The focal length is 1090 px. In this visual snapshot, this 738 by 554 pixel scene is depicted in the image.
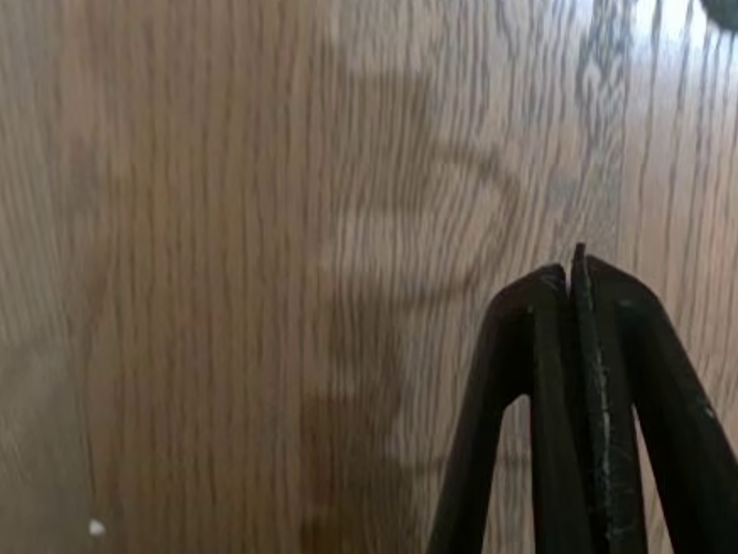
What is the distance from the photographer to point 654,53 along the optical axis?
0.457m

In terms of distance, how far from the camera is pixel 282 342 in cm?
51.0

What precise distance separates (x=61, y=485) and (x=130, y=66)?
0.680ft

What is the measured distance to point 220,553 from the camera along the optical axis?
54.4cm

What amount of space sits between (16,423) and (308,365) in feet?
0.480

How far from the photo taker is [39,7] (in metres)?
0.484

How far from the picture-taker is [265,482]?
0.530m

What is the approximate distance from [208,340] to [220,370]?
16 mm

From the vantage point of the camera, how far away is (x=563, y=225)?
0.481 m

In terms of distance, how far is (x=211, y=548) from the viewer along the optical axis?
0.543m

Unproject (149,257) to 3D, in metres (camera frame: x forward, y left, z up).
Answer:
(0.508, 0.100, 0.009)

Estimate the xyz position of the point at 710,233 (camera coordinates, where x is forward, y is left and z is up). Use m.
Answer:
(0.474, -0.151, 0.020)

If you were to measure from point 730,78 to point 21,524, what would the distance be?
0.400 meters

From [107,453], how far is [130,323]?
6.9 cm

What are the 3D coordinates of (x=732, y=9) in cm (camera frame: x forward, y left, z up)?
(43.4, -14.7, 11.0)

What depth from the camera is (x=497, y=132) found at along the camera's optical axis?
47.4cm

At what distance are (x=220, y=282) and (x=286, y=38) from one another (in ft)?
0.374

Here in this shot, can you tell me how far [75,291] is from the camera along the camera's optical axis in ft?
1.695
